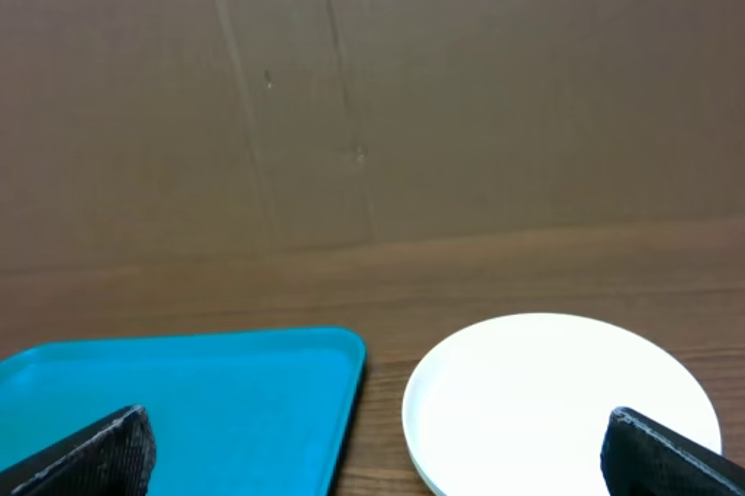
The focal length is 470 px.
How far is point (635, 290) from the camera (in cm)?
44.4
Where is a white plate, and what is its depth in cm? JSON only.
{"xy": [516, 389], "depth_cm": 34.6}
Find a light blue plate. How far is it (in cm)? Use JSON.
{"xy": [245, 393], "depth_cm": 40.6}
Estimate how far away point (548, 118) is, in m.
0.539
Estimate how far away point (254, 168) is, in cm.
64.7
